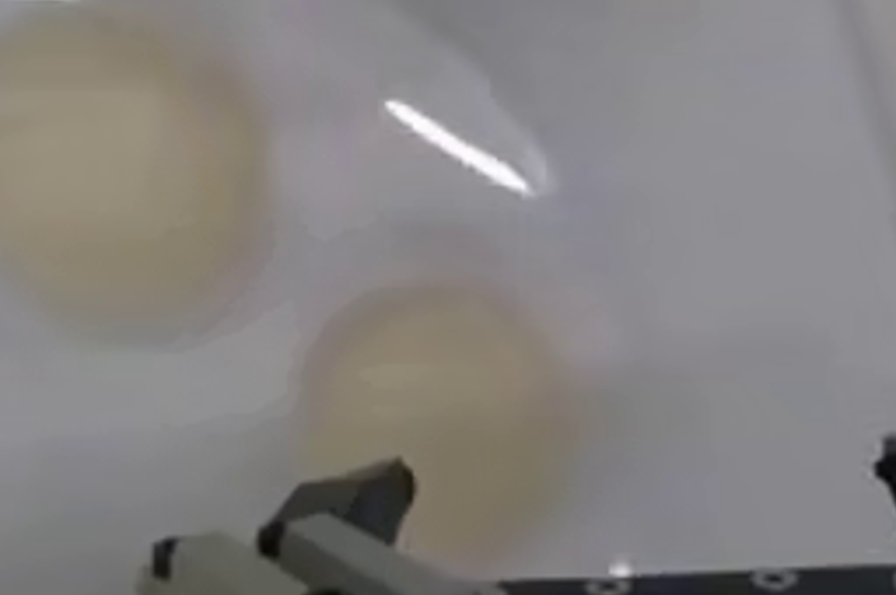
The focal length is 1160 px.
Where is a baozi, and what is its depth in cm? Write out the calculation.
Pixel: (113, 166)
Endpoints: (28, 294), (177, 45)
Size in pixels = √((177 − 28)² + (294 − 45)²) = 290 px
Physical size ≈ 8.4 cm
Depth = focal length × physical size ÷ size in pixels = 1160 × 8.4 ÷ 290 = 33.6 cm
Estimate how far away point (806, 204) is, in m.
0.50
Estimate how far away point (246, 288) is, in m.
0.34
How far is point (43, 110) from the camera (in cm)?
31.2
